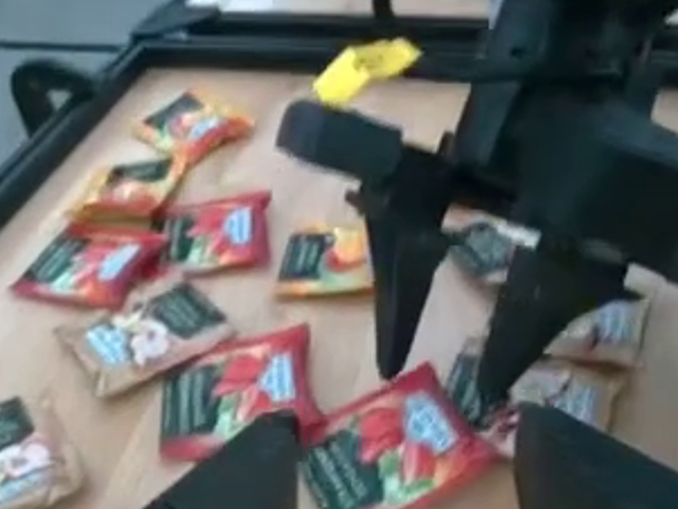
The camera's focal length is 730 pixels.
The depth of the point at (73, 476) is 31.3 cm.
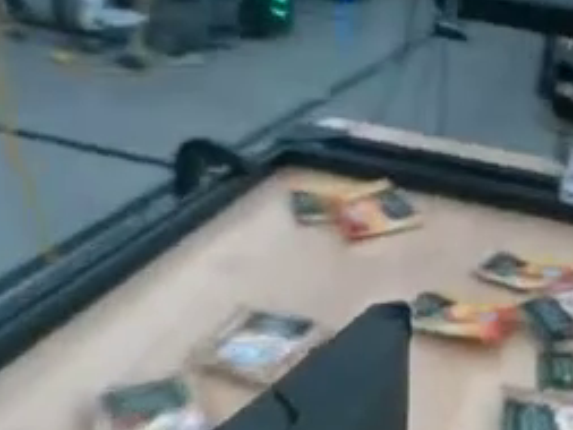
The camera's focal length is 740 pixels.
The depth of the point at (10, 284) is 217.6 cm.
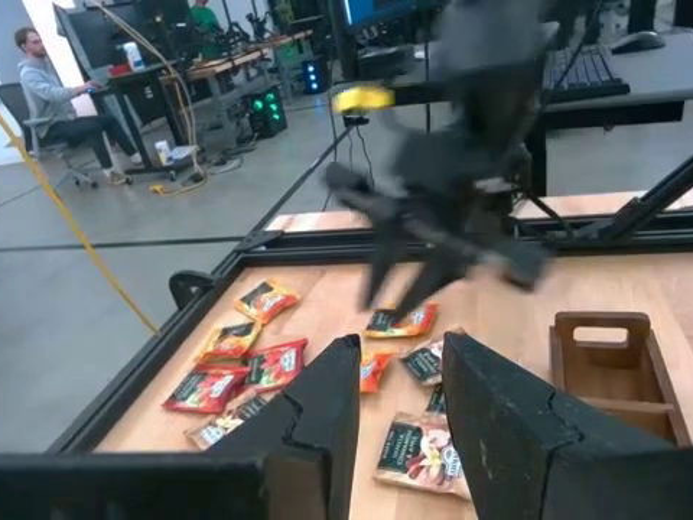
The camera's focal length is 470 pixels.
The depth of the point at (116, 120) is 442.4 cm.
